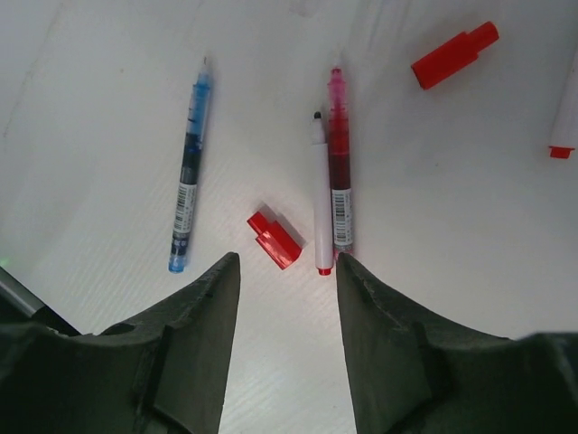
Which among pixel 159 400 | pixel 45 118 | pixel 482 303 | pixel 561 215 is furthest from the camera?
pixel 45 118

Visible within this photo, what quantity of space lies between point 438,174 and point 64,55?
0.696ft

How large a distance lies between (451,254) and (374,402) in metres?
0.120

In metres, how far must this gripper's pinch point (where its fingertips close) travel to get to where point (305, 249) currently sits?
0.051

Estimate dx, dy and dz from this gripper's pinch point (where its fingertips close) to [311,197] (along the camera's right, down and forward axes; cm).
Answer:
(1.2, -2.7, 4.0)

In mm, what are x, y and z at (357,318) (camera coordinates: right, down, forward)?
(19, 30, 103)

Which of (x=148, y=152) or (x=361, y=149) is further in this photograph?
(x=148, y=152)

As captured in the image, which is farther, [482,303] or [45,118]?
[45,118]

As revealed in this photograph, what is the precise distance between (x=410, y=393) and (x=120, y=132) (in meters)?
0.201

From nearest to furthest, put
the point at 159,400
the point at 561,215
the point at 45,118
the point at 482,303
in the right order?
the point at 159,400, the point at 561,215, the point at 482,303, the point at 45,118

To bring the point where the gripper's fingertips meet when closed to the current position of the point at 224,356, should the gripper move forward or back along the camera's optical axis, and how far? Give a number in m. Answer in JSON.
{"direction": "back", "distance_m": 0.037}

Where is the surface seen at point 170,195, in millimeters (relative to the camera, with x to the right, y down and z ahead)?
(-72, -12, 207)

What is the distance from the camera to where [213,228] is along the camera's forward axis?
207 millimetres

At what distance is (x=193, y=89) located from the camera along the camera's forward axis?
0.180 metres

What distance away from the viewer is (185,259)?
215mm

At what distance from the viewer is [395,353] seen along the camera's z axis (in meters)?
0.069

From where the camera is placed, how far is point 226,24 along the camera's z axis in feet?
0.566

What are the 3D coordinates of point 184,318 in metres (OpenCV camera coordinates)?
(-0.024, 0.023, 0.080)

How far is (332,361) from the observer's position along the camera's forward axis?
0.218m

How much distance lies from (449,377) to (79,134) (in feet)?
0.750

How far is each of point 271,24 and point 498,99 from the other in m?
0.111

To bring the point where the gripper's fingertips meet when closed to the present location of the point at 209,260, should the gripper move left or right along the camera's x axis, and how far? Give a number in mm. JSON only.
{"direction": "left", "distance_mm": 48}

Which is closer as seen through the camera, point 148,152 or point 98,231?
point 148,152

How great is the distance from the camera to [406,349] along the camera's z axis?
62mm

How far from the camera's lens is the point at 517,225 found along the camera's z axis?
17.2 cm

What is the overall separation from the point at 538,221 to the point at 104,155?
9.37 inches

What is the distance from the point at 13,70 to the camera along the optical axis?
0.205 meters
